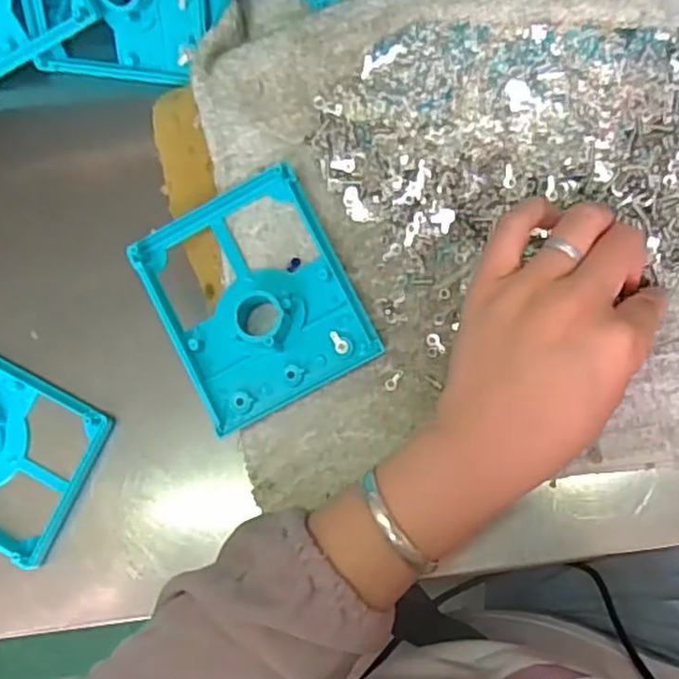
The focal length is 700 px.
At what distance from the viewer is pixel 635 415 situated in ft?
1.106

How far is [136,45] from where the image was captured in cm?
45.7

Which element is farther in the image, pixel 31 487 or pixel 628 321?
pixel 31 487

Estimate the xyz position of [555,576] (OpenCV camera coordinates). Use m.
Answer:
(0.174, 0.190, 0.526)

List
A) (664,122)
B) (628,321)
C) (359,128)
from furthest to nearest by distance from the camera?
(359,128)
(664,122)
(628,321)

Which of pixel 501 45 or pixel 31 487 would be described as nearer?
pixel 501 45

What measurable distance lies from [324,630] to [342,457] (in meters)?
0.099

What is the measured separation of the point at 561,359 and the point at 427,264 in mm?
116

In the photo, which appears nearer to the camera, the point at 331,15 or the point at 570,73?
the point at 570,73

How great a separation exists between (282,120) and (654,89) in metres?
0.192

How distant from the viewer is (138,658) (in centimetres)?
28.4

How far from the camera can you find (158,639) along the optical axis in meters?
0.287

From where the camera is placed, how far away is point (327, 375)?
0.367m

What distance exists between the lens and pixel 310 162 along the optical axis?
1.301ft

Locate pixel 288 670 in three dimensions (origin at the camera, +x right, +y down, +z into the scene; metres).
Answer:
(-0.022, 0.139, 0.280)

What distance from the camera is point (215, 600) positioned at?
0.288 m

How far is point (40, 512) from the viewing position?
0.422 meters

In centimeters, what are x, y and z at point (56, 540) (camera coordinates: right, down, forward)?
(-16.3, 11.8, 40.9)

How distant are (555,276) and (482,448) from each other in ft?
0.257

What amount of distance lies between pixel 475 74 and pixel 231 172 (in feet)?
0.452

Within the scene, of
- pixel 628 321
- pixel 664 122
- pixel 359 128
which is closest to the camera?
pixel 628 321

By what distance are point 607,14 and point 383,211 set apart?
0.150 metres

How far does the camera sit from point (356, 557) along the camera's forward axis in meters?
0.292
